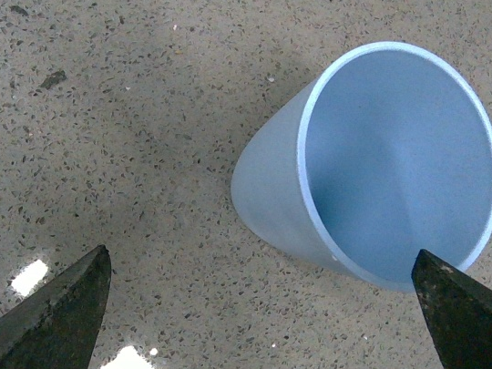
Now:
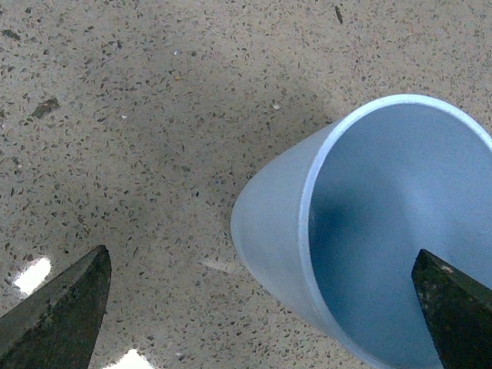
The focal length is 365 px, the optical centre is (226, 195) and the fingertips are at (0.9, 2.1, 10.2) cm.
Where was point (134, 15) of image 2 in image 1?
out of view
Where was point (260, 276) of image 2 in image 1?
[264, 234]
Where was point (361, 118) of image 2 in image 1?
[343, 67]
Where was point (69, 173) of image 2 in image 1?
[77, 141]
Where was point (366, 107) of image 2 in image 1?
[348, 55]
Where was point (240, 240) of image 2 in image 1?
[241, 202]
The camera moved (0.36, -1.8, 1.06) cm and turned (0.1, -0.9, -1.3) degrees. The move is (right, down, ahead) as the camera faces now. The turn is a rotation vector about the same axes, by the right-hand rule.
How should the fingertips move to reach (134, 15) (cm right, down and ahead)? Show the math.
In image 1: out of view, so can't triangulate
Depth ~ 18.6 cm
Right of the camera = (x - centre x) * depth / focal length = (134 - 226) * 18.6 / 365 = -4.7 cm
Down from the camera = (y - centre y) * depth / focal length = (15 - 195) * 18.6 / 365 = -9.2 cm
Offset = (right, down, depth) - fingertips = (-4.7, -9.2, 18.6) - (0.9, 2.1, 10.2) = (-5.6, -11.3, 8.4) cm
Would closing now pinch that exact spot? no
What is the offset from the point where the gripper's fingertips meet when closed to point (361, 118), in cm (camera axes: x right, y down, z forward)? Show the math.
In image 1: (343, 67)
Lens distortion: small
With the camera's turn undone = (343, 67) rotated by (-0.1, 0.9, 1.3) degrees = (352, 70)
Disparity in y = 70 - 118 = -48 px
Pixels from centre = 70 - 195 = -125 px
Depth = (focal length * move down - pixels from centre * move ahead) / disparity = (365 * (-1.8) - (-125) * 1.06) / (-48) = (-657 - (-132.5)) / (-48) = -524.5 / (-48) = 10.9 cm
Right of the camera = (x - centre x) * depth / focal length = (361 - 226) * 10.9 / 365 = 4.0 cm
Down from the camera = (y - centre y) * depth / focal length = (118 - 195) * 10.9 / 365 = -2.3 cm
Offset = (right, down, depth) - fingertips = (4.0, -2.3, 10.9) - (0.9, 2.1, 10.2) = (3.1, -4.4, 0.7) cm
Would closing now pinch that exact spot? no
